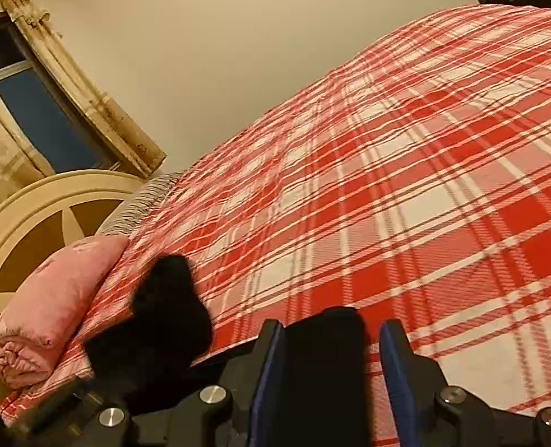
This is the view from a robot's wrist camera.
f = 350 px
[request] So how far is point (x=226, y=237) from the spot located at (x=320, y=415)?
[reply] 1.4 feet or so.
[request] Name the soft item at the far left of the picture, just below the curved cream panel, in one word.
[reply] Pillow
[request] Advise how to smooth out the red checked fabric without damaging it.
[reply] Pull gently from the edges.
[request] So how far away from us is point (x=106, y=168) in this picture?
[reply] Approximately 6.5 feet.
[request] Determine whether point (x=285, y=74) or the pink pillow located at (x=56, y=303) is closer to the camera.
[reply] The pink pillow located at (x=56, y=303) is nearer.
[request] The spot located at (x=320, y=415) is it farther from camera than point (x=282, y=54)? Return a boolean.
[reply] false
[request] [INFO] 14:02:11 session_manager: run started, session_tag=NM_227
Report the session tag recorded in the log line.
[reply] The session tag is NM_227.
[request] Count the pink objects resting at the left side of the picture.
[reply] There is one pink object at the left side.
